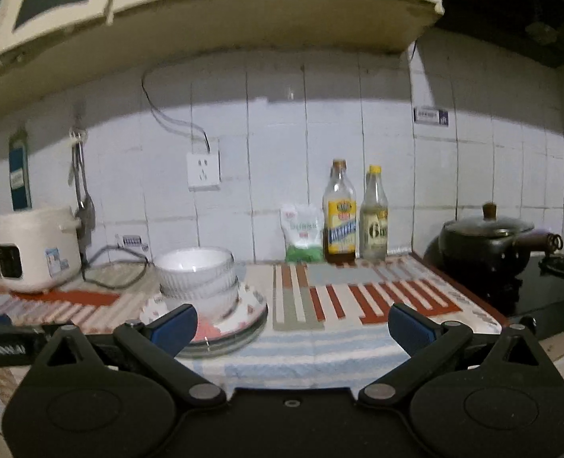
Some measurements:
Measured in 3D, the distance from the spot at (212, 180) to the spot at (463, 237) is 641 millimeters.
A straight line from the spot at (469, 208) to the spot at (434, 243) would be 171 millimeters long.
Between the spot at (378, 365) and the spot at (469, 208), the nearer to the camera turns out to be the spot at (378, 365).
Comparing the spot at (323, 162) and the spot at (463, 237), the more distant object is the spot at (323, 162).
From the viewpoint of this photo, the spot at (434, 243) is 799 millimeters away.
